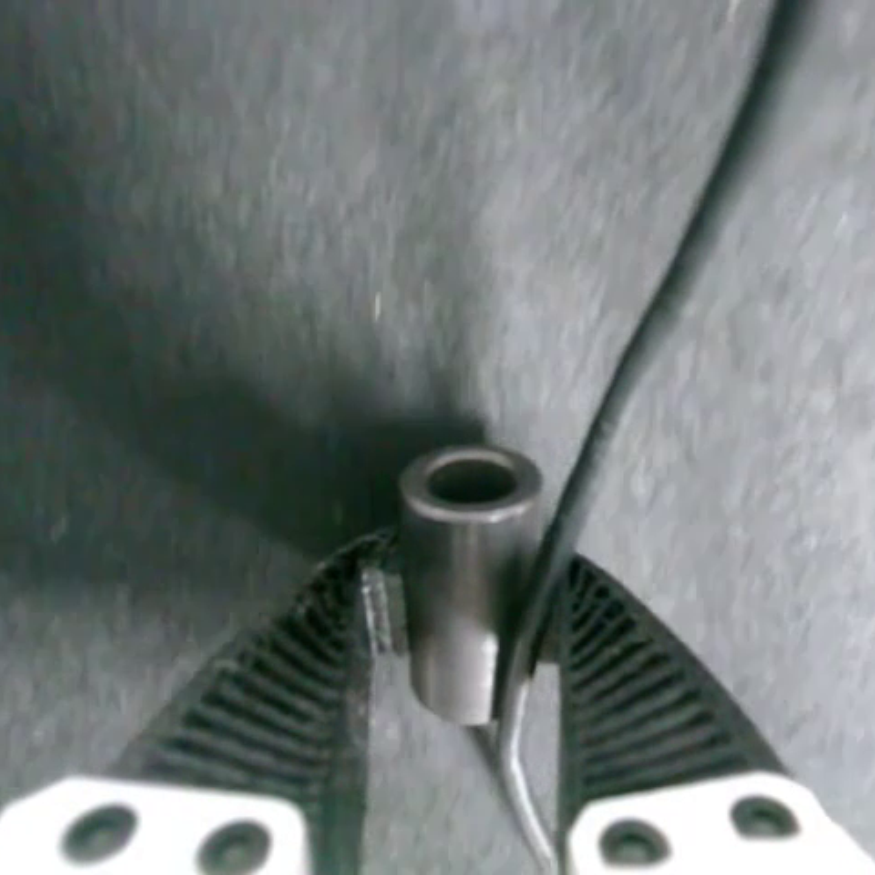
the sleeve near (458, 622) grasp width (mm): 16
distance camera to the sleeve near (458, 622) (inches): 4
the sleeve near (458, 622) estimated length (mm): 41
